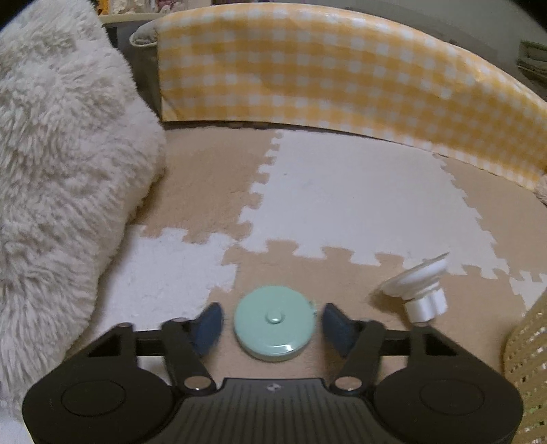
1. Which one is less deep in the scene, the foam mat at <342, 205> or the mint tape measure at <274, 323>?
the mint tape measure
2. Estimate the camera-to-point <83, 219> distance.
13.0 centimeters
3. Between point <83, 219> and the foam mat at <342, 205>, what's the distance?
22.8 centimeters
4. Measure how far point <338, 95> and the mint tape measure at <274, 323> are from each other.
36.6 centimeters
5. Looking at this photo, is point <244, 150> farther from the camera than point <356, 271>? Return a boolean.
true
